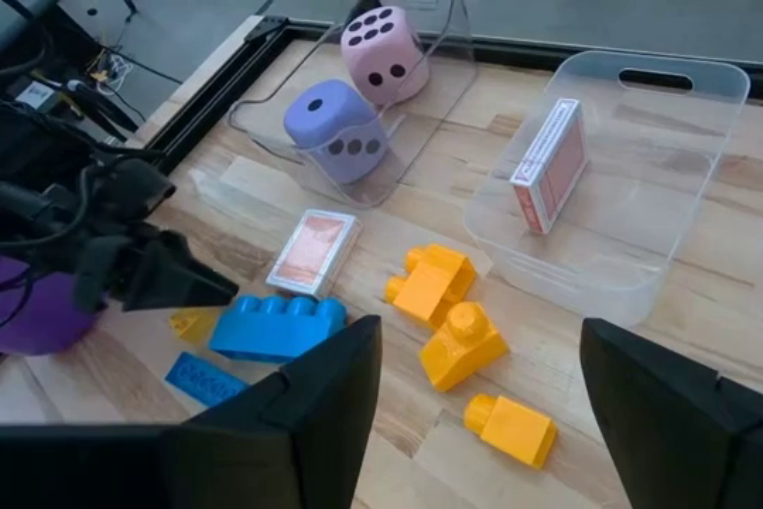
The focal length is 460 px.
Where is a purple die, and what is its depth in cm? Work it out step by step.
Pixel: (331, 120)
Endpoints: (303, 94), (375, 166)
Size in the image = sqrt((375 - 303)**2 + (166 - 94)**2) = 102 px
Actual size ~ 10.4 cm
Distance = focal length * actual size / size in the image = 460 * 10.4 / 102 = 46.9 cm
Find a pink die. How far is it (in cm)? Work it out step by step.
Pixel: (380, 50)
Endpoints: (349, 72), (416, 42)
Size in the image = sqrt((416 - 349)**2 + (72 - 42)**2) = 73 px
Actual size ~ 8.2 cm
Distance = focal length * actual size / size in the image = 460 * 8.2 / 73 = 51.7 cm
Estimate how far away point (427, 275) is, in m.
0.380
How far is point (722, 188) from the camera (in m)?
0.364
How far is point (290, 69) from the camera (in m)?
0.700
